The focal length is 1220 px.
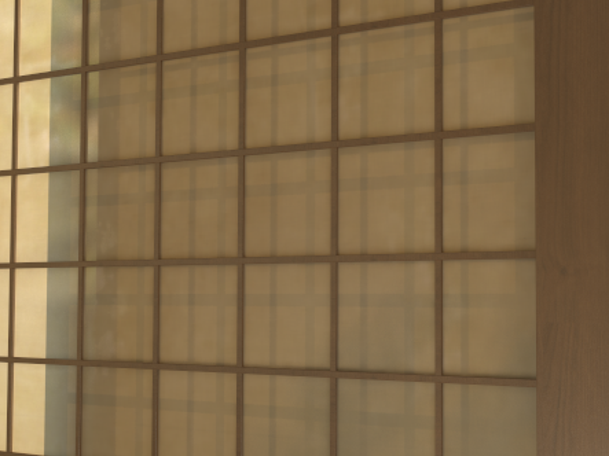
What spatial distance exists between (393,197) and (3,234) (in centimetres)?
121

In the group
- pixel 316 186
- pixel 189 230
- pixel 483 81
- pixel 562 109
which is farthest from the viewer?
pixel 189 230

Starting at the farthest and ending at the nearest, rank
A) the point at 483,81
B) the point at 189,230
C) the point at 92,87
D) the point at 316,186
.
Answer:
1. the point at 92,87
2. the point at 189,230
3. the point at 316,186
4. the point at 483,81

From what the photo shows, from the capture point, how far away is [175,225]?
292cm

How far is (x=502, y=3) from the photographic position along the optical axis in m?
2.45

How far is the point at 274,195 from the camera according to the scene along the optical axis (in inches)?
108

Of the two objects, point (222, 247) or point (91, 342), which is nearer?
point (222, 247)

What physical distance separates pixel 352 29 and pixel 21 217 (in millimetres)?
1105

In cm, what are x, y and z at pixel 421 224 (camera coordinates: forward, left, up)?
(254, -24, 1)

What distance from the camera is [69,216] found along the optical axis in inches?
123

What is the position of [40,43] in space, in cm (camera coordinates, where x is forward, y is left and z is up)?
(321, 70, 49)

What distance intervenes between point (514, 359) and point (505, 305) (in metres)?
0.11

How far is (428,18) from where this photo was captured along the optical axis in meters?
2.55

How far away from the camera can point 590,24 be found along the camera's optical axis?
2.25 meters

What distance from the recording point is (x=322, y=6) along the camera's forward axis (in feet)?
8.88

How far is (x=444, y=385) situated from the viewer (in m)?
2.48

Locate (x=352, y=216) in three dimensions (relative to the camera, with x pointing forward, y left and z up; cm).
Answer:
(263, -10, 3)

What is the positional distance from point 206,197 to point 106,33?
54 cm

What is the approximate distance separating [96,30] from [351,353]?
3.64 ft

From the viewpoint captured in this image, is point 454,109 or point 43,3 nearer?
point 454,109

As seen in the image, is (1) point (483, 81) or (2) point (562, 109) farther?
(1) point (483, 81)

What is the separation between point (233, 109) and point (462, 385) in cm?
85

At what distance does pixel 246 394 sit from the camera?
2.77 metres
